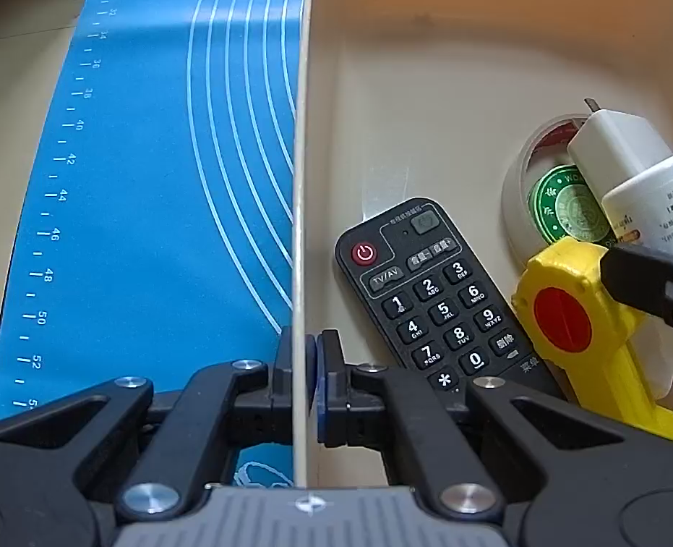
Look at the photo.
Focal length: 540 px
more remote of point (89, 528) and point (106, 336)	point (106, 336)
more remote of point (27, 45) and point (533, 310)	point (27, 45)
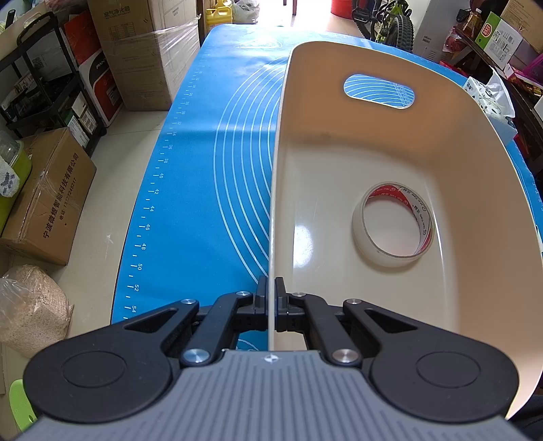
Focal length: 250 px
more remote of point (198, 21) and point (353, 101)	point (198, 21)
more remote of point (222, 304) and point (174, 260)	point (174, 260)
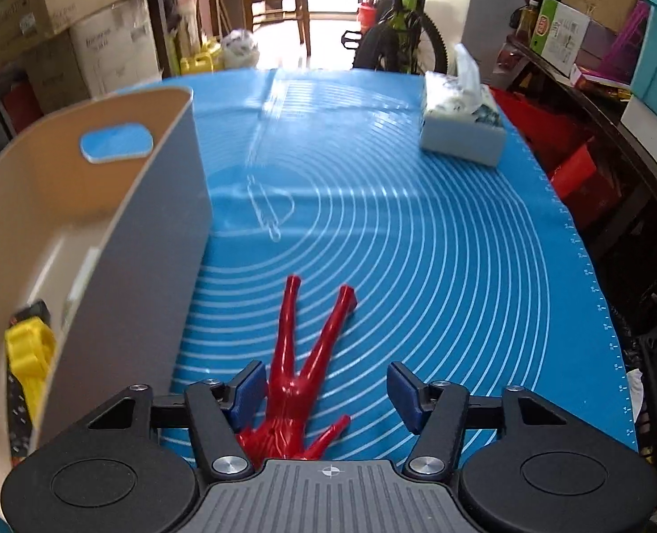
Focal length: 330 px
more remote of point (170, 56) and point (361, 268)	point (170, 56)
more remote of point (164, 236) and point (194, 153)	point (194, 153)
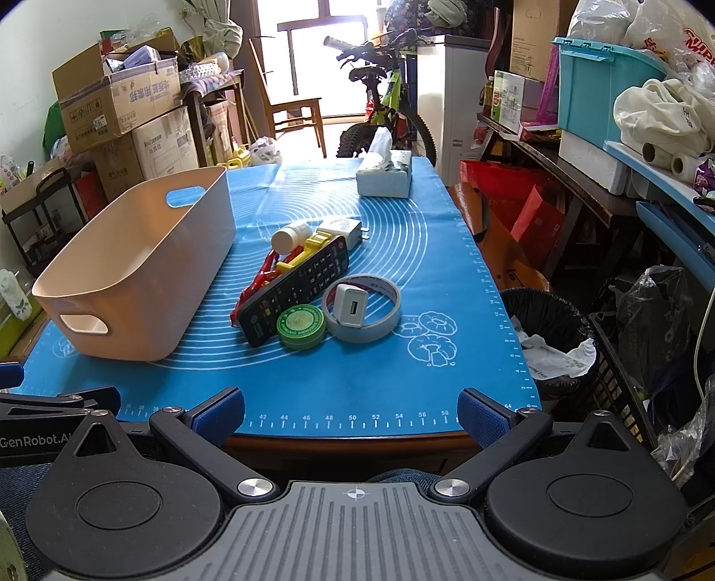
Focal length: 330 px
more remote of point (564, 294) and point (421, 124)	point (421, 124)
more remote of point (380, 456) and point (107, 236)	point (107, 236)
